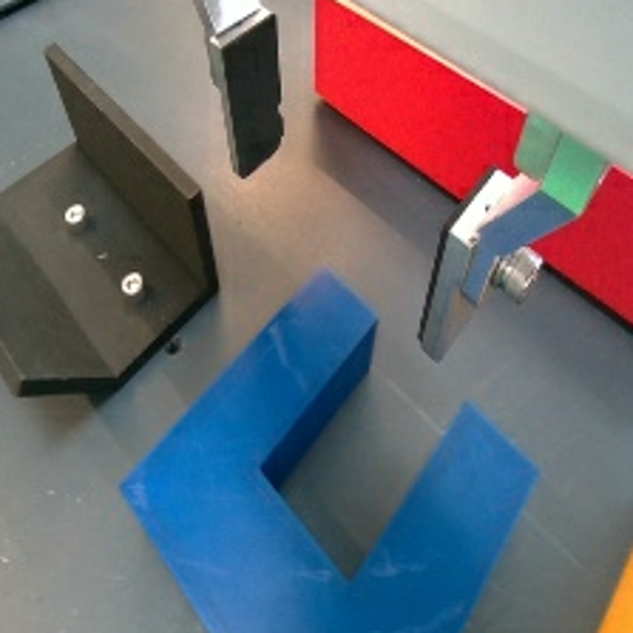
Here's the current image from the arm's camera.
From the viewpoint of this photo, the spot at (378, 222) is 9 in away.
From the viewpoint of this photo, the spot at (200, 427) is 6 in away.
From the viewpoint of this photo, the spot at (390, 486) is 7 in away.
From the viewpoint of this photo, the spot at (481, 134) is 9 in away.
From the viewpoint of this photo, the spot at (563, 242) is 8 in away.
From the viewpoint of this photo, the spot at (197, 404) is 6 in away.
